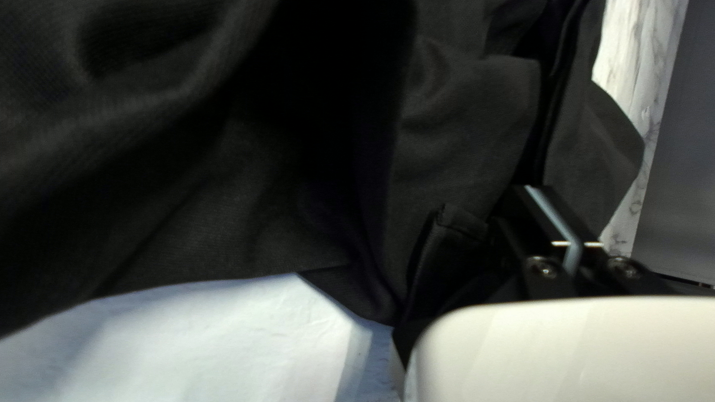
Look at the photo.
If I drew a straight line from the spot at pixel (481, 76) to the t-shirt at pixel (464, 125), how long would it be? -> approximately 2.0 centimetres
am i right that the t-shirt at pixel (464, 125) is further from camera than the spot at pixel (185, 134) -> yep
i need the depth for the spot at pixel (481, 76) -> approximately 16.9 centimetres
Guess how far the spot at pixel (562, 50) is from the lens. -> approximately 20.2 centimetres
camera-to-spot at pixel (431, 180) minus camera-to-spot at pixel (116, 315)? -> approximately 6.0 centimetres
Depth estimate for the spot at pixel (193, 292), please. -> approximately 12.9 centimetres
If I drew a straight line from the spot at pixel (431, 180) to the spot at pixel (116, 315), how long would it be? -> approximately 11.9 centimetres
Could you estimate how far the spot at pixel (192, 197) is from the camera? -> approximately 9.5 centimetres
